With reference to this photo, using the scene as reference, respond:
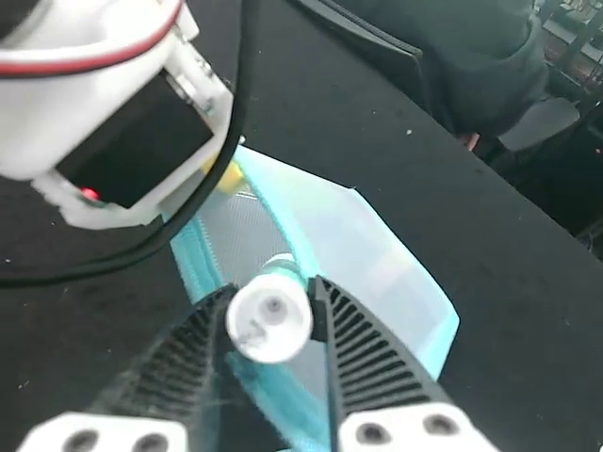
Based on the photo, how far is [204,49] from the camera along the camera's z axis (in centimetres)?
38.1

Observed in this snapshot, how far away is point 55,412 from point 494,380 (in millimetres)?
251

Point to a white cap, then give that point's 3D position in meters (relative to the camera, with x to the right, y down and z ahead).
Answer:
(269, 321), at (-0.007, 0.027, 0.115)

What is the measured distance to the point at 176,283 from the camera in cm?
24.8

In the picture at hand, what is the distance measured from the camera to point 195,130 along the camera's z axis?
0.424ft

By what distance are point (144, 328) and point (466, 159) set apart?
12.64 inches

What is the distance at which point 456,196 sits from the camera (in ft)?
1.211

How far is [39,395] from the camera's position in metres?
0.199

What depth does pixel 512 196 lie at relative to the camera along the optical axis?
1.287ft

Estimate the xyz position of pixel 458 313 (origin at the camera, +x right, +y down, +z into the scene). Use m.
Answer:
(0.113, 0.063, 0.299)

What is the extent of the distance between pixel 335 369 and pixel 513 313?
0.269 m

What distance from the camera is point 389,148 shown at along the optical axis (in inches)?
14.93

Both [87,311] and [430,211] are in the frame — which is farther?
[430,211]

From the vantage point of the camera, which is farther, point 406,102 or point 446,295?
point 406,102

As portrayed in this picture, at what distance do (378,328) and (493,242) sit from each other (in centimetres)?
28.4

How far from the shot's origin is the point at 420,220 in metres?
0.339

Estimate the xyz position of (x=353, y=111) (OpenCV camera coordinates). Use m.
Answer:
(0.053, -0.102, 0.394)
